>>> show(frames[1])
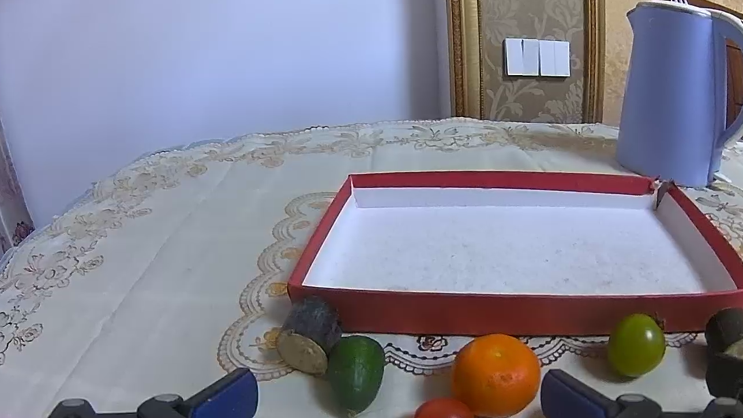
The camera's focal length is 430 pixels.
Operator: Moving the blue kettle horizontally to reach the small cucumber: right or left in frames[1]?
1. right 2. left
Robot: 2
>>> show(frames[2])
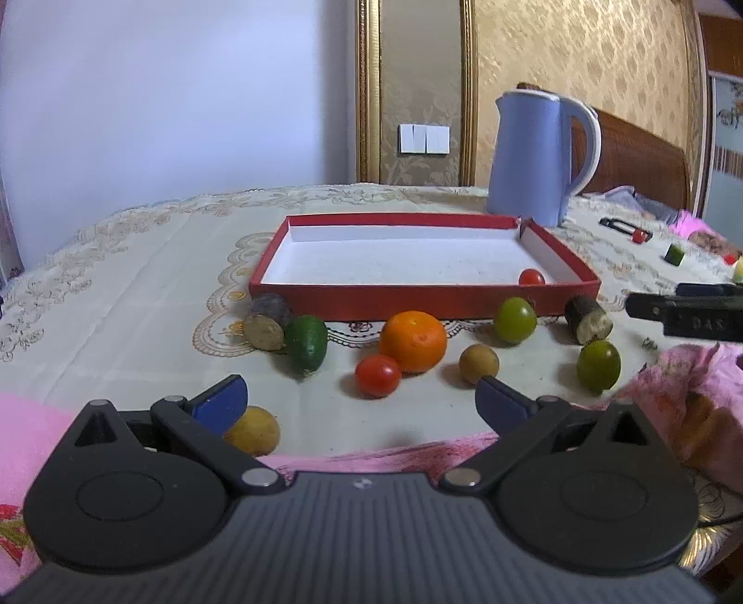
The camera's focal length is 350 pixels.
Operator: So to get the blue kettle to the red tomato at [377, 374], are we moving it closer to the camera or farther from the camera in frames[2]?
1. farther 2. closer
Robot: 2
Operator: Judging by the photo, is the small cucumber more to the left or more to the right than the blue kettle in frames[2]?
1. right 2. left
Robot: 2
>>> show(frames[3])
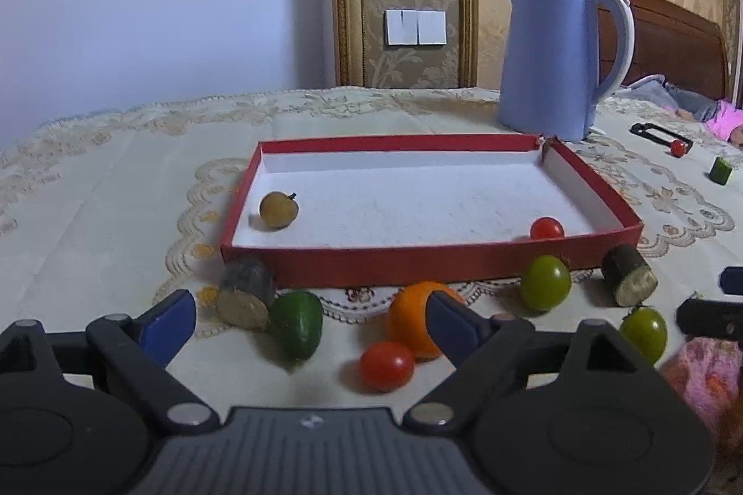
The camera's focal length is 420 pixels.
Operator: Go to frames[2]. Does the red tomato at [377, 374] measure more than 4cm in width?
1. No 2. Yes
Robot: 1
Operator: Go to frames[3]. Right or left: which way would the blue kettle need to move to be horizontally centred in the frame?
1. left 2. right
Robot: 1
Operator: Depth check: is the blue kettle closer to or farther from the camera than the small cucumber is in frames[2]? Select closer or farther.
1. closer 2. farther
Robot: 2
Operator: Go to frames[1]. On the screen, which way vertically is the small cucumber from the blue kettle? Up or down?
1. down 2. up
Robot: 1
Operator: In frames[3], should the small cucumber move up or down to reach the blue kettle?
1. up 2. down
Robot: 1
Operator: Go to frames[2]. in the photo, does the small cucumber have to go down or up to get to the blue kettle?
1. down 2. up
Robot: 2
